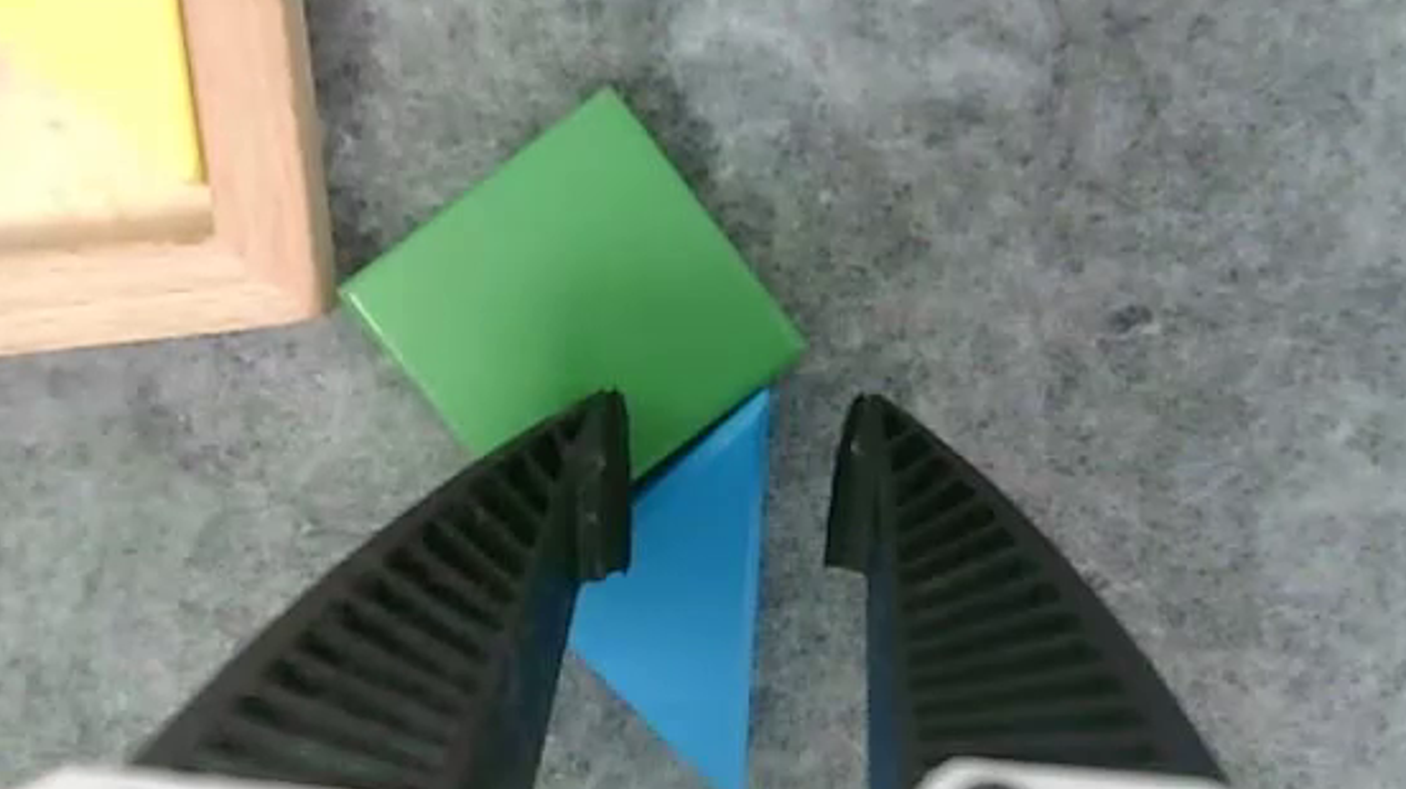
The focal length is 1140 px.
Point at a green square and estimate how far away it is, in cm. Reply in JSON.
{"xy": [576, 276], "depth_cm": 12.0}
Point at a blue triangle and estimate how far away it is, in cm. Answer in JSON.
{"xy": [668, 627], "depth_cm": 12.5}
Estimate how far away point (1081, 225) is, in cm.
13.2
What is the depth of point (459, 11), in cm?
12.5
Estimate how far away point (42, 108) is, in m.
0.12
